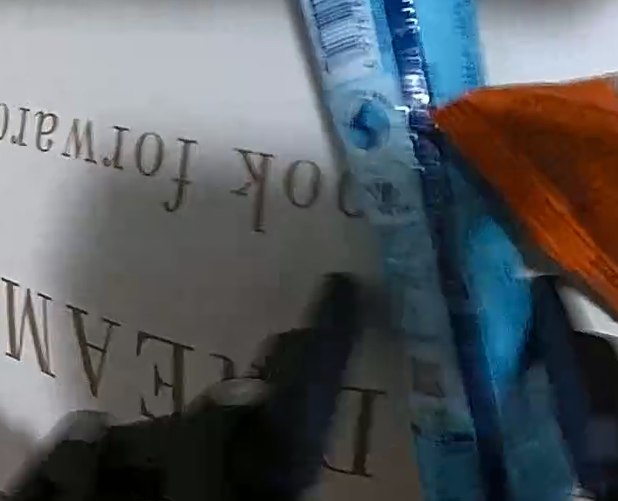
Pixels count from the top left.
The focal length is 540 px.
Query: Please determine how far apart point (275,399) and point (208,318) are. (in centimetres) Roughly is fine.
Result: That's roughly 6 centimetres.
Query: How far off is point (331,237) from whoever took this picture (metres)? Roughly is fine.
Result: It's about 0.12 metres away.
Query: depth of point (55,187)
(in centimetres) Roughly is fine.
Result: 14 centimetres, roughly.
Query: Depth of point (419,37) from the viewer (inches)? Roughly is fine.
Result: Maybe 4 inches.
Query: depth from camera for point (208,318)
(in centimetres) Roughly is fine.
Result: It's about 13 centimetres away.
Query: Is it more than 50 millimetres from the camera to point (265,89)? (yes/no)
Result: Yes
